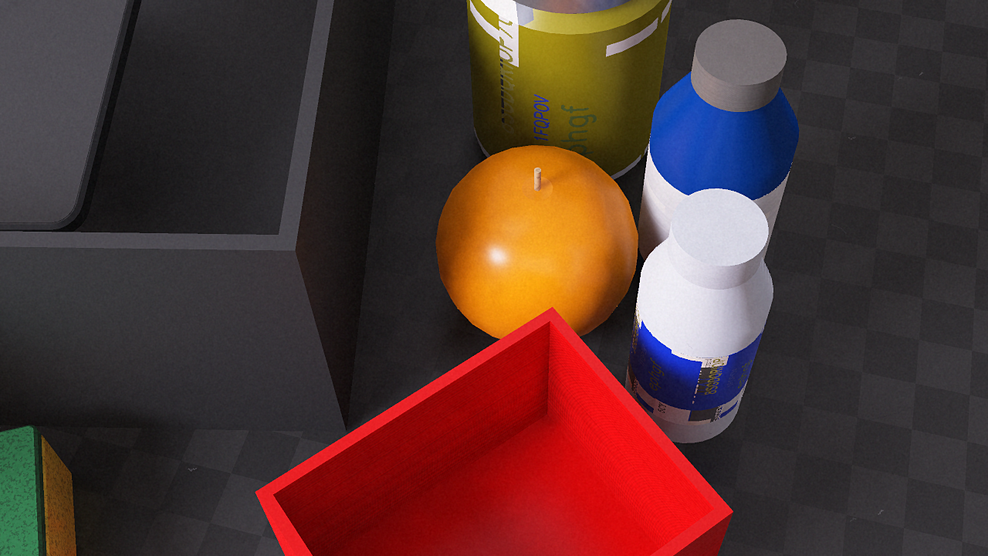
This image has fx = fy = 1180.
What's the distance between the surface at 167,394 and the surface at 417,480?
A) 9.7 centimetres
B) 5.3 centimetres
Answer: A
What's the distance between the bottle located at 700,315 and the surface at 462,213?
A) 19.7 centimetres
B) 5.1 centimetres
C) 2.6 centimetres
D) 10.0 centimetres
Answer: D
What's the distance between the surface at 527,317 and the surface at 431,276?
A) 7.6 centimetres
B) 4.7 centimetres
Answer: A
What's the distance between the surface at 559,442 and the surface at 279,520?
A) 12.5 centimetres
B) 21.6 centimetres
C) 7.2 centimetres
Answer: A
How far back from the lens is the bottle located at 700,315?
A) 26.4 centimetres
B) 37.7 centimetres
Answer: B
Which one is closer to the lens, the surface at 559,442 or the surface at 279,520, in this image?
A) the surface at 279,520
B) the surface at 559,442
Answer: A
